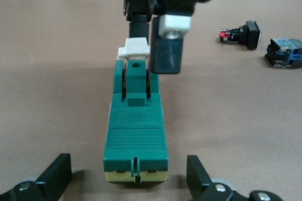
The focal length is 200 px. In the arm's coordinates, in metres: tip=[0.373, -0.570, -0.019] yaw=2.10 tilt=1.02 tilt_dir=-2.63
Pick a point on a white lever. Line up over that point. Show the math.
White lever: at (134, 49)
Where the gripper would land: (129, 165)
Error right in the image ≈ 0.004 m
Error up in the image ≈ 0.089 m
Image right, in the arm's axes = (cos(yaw), sin(yaw)) = (cos(2.10), sin(2.10)) = (-0.505, 0.863)
Image up, in the arm's axes = (-sin(yaw), cos(yaw)) = (-0.863, -0.505)
Move = error right × image right + error up × image up = 0.004 × (-0.505, 0.863) + 0.089 × (-0.863, -0.505) = (-0.079, -0.041) m
Target = tip + move = (0.373, -0.570) + (-0.079, -0.041) = (0.294, -0.611) m
Distance to move = √((-0.079)² + (-0.041)²) = 0.089 m
Lined up to begin with (within 0.02 m)? 0.089 ≥ 0.02, so no
